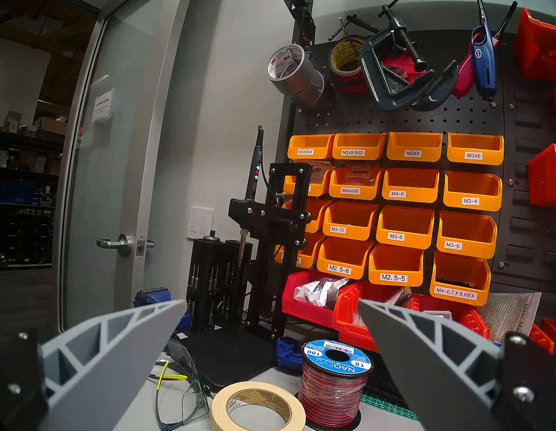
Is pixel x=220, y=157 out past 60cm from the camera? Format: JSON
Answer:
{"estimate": true}
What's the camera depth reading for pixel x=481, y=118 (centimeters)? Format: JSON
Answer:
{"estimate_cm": 45.6}
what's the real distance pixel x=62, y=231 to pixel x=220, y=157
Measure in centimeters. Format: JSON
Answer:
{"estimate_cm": 119.4}
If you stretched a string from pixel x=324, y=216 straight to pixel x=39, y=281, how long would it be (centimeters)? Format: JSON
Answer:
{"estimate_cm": 339.5}
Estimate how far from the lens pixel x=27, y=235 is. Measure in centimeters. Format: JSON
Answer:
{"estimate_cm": 282.4}
